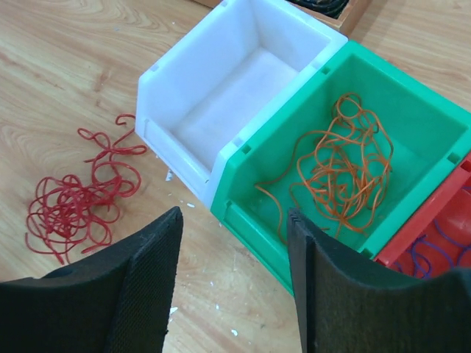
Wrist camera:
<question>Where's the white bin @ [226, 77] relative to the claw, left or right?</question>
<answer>I'm going with left.</answer>
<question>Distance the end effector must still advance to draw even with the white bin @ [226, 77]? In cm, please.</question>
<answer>23.3 centimeters more.</answer>
